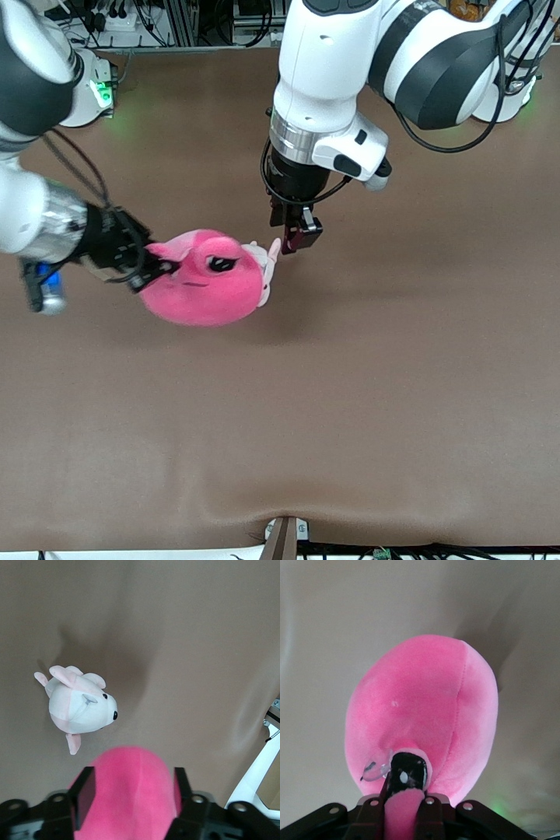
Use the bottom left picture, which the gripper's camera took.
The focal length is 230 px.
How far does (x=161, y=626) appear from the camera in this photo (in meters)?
0.46

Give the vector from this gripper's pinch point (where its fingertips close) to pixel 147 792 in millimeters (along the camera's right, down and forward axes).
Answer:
(10, 12, 21)

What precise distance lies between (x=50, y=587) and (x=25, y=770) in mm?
415

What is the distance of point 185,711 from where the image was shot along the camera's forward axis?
55.0 centimetres

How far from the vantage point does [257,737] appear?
1.990ft

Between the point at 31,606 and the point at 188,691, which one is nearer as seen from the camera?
the point at 31,606

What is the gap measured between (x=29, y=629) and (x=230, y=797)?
0.72 meters

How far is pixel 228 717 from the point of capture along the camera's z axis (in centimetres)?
57.1

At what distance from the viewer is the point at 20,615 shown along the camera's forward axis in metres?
0.42

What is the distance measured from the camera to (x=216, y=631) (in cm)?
47.9

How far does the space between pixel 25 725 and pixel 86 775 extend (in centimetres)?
42.2

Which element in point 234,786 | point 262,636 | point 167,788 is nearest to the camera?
point 167,788

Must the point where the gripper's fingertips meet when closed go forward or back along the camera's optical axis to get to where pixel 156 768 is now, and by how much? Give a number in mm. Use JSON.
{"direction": "forward", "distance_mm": 40}

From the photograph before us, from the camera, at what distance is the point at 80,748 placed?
1.830 ft

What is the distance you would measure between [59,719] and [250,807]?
1.004 feet

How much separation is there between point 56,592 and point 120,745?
1.170 feet

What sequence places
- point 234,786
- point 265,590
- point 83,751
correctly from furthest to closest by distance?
point 234,786 > point 83,751 > point 265,590

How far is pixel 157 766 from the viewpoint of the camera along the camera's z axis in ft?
0.69

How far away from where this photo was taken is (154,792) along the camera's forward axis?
0.19 m

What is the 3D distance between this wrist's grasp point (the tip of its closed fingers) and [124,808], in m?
0.02

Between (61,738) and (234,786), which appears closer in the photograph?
(61,738)

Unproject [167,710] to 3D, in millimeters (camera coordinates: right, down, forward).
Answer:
(67, 26, 544)

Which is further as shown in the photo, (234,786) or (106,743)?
(234,786)

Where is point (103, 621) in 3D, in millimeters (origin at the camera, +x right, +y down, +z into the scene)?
(-72, -153, 445)

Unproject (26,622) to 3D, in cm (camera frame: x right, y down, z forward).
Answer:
(-21.1, -14.5, 42.7)

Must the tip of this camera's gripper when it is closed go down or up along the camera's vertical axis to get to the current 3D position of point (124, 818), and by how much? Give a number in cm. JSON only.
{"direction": "down", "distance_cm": 2.6}

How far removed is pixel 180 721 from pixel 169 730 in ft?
0.12
